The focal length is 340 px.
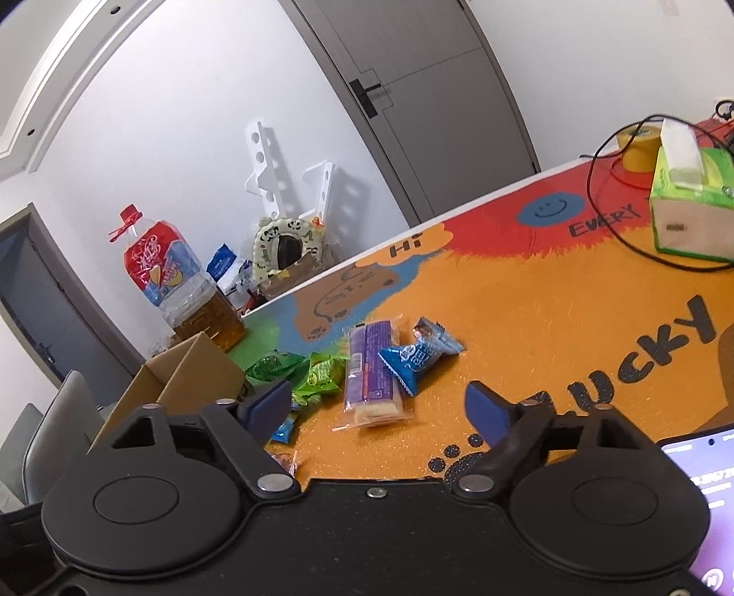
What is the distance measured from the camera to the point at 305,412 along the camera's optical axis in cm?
31.4

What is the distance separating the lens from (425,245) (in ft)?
1.541

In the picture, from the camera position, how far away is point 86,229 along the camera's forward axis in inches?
74.12

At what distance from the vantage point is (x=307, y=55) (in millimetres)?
1424

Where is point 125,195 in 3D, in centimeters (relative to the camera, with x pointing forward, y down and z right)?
(178.0, -72.8, -170.7)

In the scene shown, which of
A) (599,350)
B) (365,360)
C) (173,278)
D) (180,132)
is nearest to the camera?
(599,350)

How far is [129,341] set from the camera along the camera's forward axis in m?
2.278

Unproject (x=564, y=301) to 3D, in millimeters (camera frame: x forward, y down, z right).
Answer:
(261, -1, 159)

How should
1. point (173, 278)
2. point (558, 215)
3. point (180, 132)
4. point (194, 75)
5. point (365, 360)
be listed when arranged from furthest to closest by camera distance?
point (180, 132) > point (194, 75) > point (173, 278) > point (558, 215) > point (365, 360)

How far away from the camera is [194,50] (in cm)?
133.9

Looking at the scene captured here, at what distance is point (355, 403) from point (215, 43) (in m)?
2.061

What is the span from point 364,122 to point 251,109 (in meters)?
0.633

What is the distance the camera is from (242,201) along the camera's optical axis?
72.95 inches

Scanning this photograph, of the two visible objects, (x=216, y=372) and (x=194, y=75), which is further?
(x=194, y=75)

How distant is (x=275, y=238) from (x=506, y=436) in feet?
5.493

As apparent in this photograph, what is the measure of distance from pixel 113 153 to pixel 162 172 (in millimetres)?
467

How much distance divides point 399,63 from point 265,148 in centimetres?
84.0

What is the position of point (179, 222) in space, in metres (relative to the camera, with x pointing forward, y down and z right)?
(1.907, -0.520, -1.270)

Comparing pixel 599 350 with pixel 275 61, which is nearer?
pixel 599 350

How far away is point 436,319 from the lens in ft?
1.086

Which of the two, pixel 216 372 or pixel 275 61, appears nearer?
pixel 216 372

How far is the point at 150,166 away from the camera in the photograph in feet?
5.561

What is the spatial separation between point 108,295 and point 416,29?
2.869m
